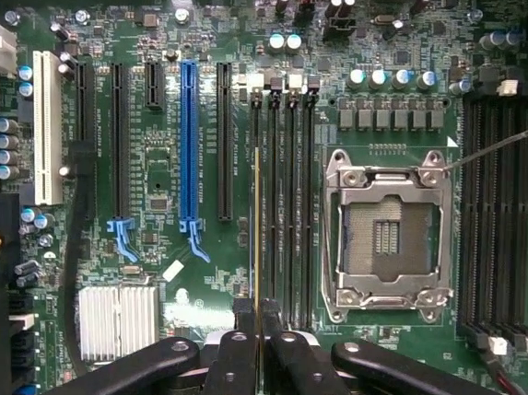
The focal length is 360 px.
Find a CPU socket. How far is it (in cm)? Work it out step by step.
Pixel: (387, 215)
Edge pixels: (386, 168), (386, 309)
Size in the image = 309 - 168 = 141 px
Physical size ≈ 8.3 cm
Distance from the camera = focal length * physical size / size in the image = 360 * 8.3 / 141 = 21.2 cm
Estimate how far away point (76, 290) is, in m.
0.220
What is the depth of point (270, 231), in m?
0.213
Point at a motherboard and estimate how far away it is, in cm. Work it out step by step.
Pixel: (273, 130)
Edge pixels: (3, 185), (512, 180)
Size in the image = sqrt((512 - 3)^2 + (185 - 180)^2) = 509 px
Physical size ≈ 30.3 cm
Distance from the camera = focal length * physical size / size in the image = 360 * 30.3 / 509 = 21.4 cm
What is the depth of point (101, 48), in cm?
21.4
